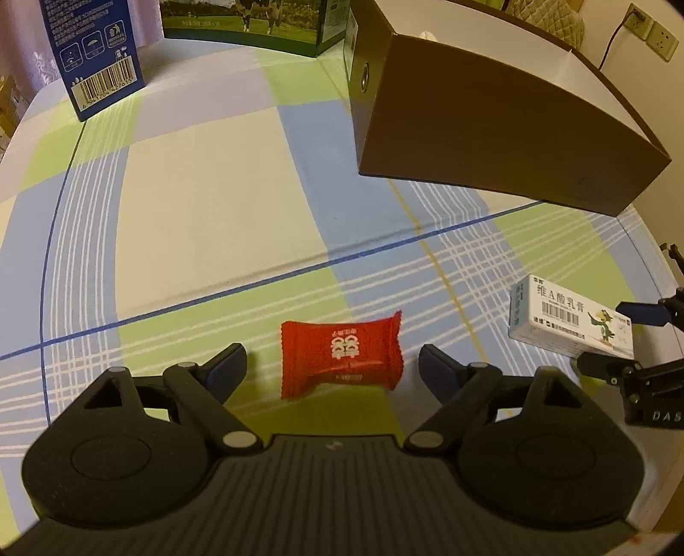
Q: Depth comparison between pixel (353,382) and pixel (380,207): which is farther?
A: Pixel (380,207).
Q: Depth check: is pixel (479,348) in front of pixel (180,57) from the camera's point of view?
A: Yes.
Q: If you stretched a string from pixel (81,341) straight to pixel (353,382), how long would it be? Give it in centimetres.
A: Roughly 17.4cm.
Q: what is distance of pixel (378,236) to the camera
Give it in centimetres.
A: Roughly 21.8cm.
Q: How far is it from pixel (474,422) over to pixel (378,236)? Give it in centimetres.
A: Roughly 16.2cm.
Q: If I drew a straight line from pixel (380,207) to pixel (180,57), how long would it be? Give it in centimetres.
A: Roughly 34.9cm.
